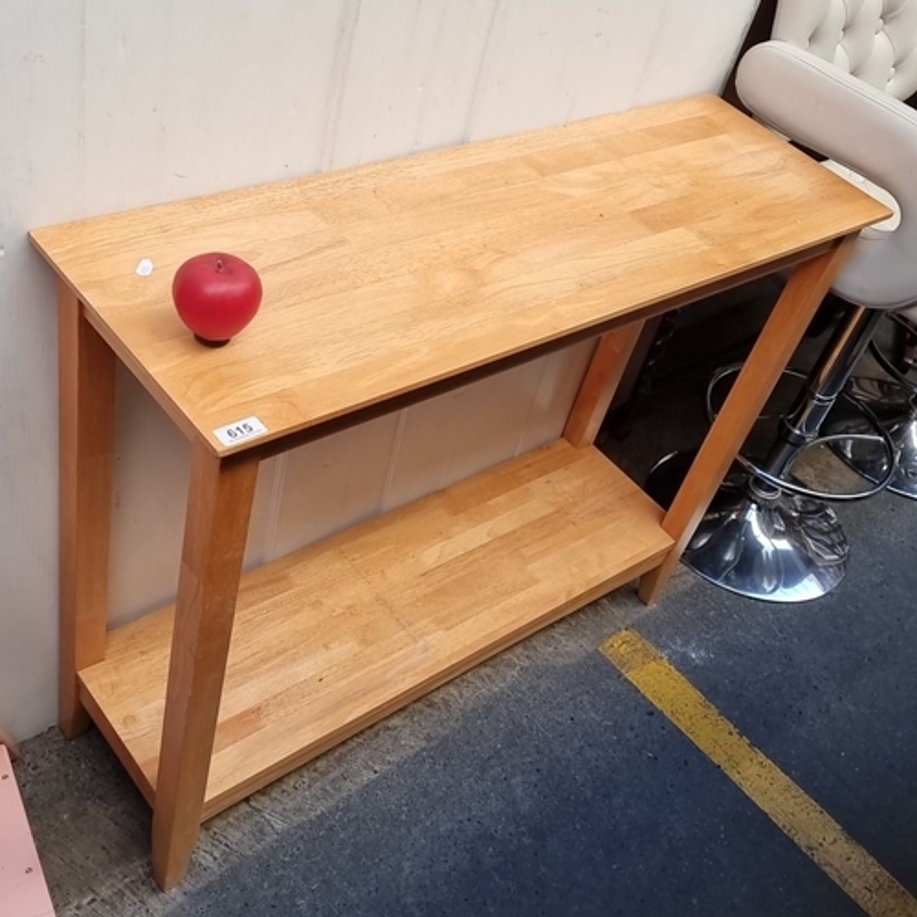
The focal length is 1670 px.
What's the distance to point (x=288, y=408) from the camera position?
1.63 meters
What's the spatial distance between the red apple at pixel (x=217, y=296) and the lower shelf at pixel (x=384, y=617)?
0.82 meters
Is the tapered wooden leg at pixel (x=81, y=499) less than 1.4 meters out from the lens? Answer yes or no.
no
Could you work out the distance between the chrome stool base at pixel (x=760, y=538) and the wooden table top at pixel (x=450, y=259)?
1.15 meters
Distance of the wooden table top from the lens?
1.85 meters
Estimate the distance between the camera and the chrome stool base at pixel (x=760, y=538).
2.81 meters
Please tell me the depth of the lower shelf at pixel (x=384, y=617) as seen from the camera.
2.31 meters
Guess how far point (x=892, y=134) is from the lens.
2.14 meters
